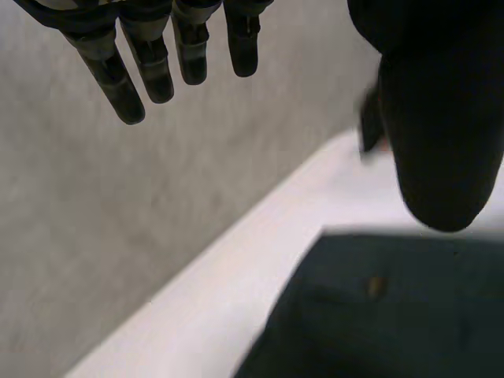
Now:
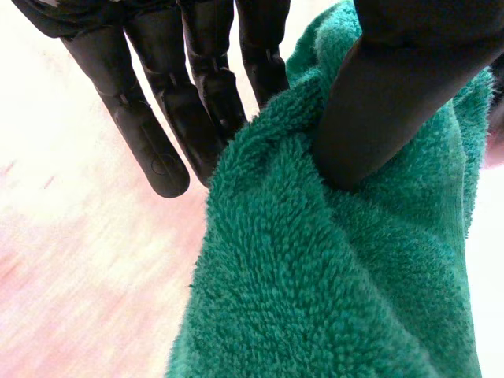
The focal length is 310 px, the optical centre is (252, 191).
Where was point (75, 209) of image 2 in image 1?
out of view
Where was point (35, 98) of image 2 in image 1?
out of view
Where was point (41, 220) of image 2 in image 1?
out of view
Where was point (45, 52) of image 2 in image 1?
out of view
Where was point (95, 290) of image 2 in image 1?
out of view
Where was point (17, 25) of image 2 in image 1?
out of view
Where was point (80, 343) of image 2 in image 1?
out of view
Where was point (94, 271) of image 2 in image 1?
out of view
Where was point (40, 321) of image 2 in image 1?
out of view
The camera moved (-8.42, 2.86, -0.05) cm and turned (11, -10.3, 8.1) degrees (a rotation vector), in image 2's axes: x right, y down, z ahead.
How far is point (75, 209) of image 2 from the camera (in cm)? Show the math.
Match in image 1: out of view, so can't triangulate
Depth by eye ≈ 52.0 cm
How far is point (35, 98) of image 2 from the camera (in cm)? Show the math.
Match in image 1: out of view, so can't triangulate
Depth by eye ≈ 54.7 cm
